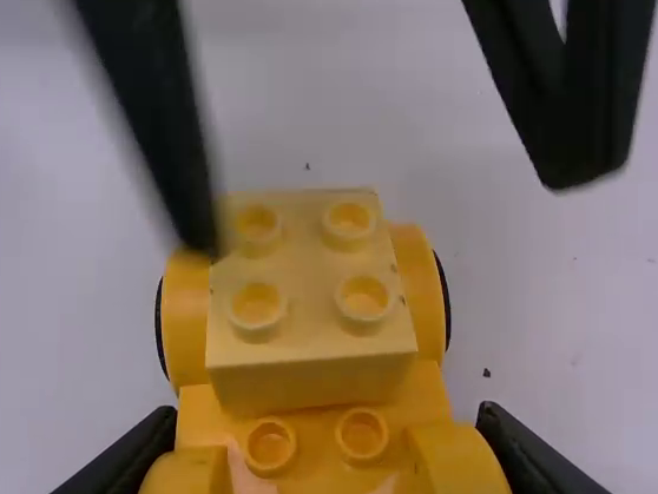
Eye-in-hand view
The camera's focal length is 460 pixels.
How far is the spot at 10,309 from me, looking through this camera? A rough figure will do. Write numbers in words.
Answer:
thirteen centimetres
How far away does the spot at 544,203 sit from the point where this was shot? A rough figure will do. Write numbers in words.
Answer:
fifteen centimetres
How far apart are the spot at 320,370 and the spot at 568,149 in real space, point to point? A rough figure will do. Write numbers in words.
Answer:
five centimetres
